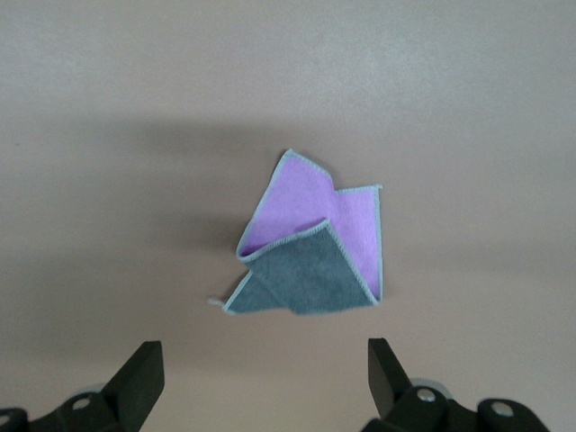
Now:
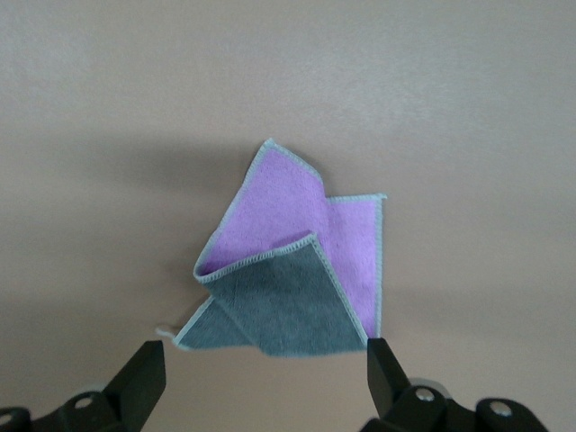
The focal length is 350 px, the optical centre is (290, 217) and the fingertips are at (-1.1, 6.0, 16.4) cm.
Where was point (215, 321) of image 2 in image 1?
[254, 291]
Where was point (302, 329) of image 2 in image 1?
[322, 293]
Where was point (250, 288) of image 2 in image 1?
[280, 264]
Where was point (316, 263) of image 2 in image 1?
[330, 242]
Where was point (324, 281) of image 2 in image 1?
[337, 255]
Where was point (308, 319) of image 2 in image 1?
[326, 284]
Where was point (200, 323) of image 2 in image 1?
[243, 293]
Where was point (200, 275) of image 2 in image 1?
[241, 257]
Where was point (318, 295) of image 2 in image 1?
[333, 266]
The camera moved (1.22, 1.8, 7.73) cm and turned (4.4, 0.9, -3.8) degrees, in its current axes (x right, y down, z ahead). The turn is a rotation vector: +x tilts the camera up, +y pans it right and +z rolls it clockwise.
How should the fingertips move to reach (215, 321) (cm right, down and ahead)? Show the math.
Match in image 1: (254, 291)
Lens distortion: small
Without the rotation = (254, 291) rotated by (-4.4, -0.9, 3.8) degrees = (242, 317)
Shift in x = 242 - 215 = 27 px
Pixels from centre = 242 - 290 = -48 px
Depth = (focal length * move right - pixels from centre * move ahead) / shift = (350 * 1.22 - (-48) * 7.73) / 27 = (427 - (-371.04)) / 27 = 798.04 / 27 = 29.6 cm
Right of the camera = (x - centre x) * depth / focal length = (215 - 290) * 29.6 / 350 = -6.3 cm
Down from the camera = (y - centre y) * depth / focal length = (321 - 217) * 29.6 / 350 = 8.8 cm
From the fingertips = (right, down, depth) - fingertips = (-6.3, 8.8, 29.6) - (-1.1, 6.0, 16.4) = (-5.2, 2.8, 13.2) cm
Is that point where the fingertips would close? no
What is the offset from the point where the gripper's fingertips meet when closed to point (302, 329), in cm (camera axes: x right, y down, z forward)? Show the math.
Match in image 1: (322, 293)
Lens distortion: small
Without the rotation = (322, 293) rotated by (-4.4, -0.9, 3.8) degrees = (311, 323)
Shift in x = 311 - 302 = 9 px, too small to triangulate
Depth: about 28.1 cm
Right of the camera = (x - centre x) * depth / focal length = (302 - 290) * 28.1 / 350 = 1.0 cm
Down from the camera = (y - centre y) * depth / focal length = (329 - 217) * 28.1 / 350 = 9.0 cm
From the fingertips = (right, down, depth) - fingertips = (1.0, 9.0, 28.1) - (-1.1, 6.0, 16.4) = (2.1, 3.0, 11.7) cm
Is that point where the fingertips would close? no
